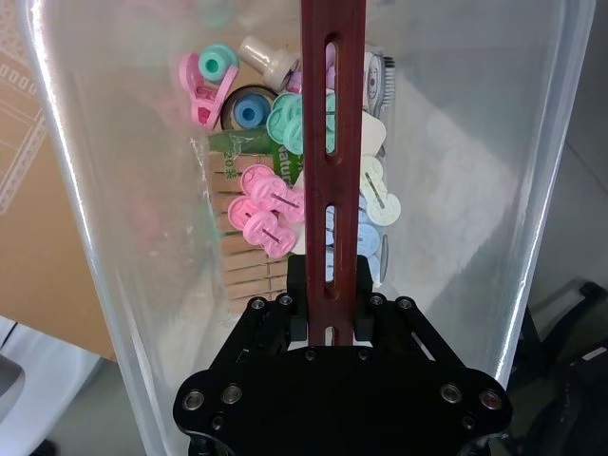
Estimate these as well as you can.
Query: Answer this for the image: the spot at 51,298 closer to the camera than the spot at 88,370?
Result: Yes.
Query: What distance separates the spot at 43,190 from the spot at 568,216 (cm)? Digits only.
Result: 136.2
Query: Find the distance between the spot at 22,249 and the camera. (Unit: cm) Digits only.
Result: 45.7
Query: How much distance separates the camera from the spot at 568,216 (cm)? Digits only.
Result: 116.7
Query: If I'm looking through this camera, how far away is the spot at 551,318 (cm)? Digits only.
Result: 128.4
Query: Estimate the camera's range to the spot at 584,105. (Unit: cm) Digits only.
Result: 105.5
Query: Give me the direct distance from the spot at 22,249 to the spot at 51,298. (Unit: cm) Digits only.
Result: 7.4
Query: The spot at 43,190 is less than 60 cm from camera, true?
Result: Yes.
